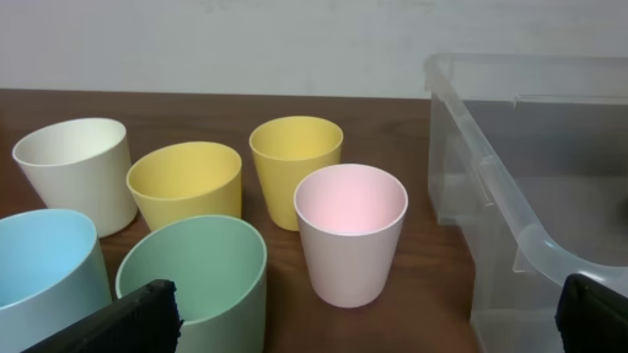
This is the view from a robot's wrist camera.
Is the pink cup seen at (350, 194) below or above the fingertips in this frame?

above

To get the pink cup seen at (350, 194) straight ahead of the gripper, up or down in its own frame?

down

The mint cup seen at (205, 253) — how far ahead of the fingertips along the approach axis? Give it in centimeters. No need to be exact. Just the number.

13

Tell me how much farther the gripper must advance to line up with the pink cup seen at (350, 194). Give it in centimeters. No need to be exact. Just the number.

19

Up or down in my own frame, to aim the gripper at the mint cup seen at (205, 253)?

down

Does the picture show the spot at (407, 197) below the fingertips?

no

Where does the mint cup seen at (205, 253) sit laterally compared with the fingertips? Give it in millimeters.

left 97

